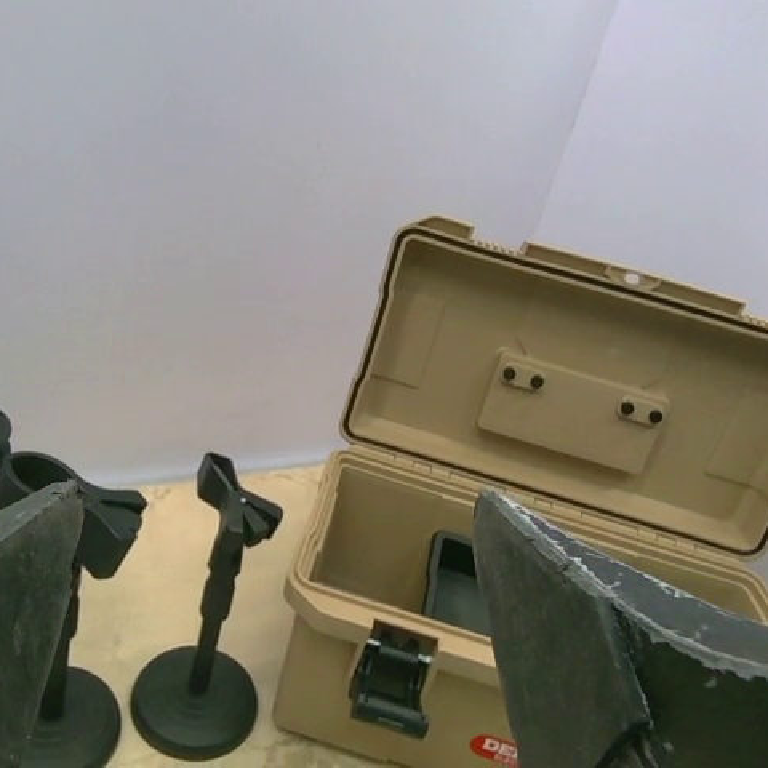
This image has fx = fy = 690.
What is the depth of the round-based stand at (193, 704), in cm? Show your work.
Actual size ≈ 10.8 cm
Edge pixels: (131, 692), (255, 716)
Size in the image = √((255 - 131)² + (716 - 692)²) = 126 px
Distance from the camera = focal length × actual size / size in the image = 690 × 10.8 / 126 = 59.1 cm
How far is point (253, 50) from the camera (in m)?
0.72
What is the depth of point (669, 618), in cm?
8.1
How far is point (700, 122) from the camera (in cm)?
85.4
